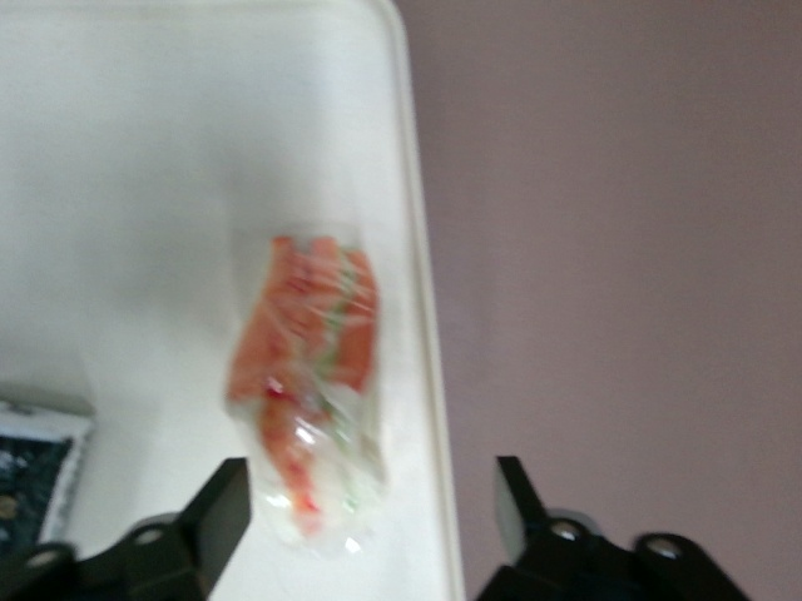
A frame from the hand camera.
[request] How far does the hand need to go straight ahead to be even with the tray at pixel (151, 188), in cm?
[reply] 8.3 centimeters.
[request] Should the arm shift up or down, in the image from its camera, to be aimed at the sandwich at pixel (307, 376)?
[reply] Up.
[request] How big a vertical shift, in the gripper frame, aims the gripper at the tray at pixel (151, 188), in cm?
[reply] Up: 9.7 centimeters.
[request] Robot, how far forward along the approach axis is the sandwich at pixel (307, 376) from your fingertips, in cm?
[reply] 5.4 centimeters.
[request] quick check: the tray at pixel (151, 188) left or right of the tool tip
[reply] Left.
